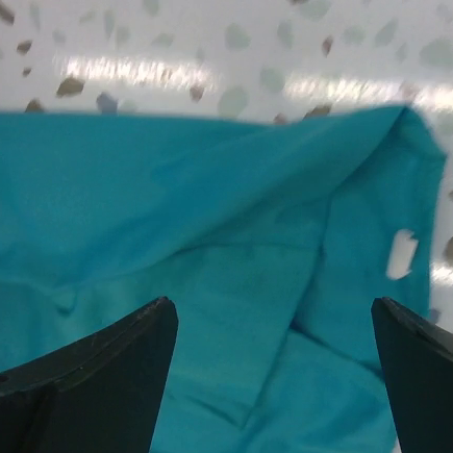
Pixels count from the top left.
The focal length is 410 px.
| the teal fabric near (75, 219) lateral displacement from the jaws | 132 millimetres to the left. |
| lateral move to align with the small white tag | 80 millimetres to the right. |
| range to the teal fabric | 270 millimetres. |
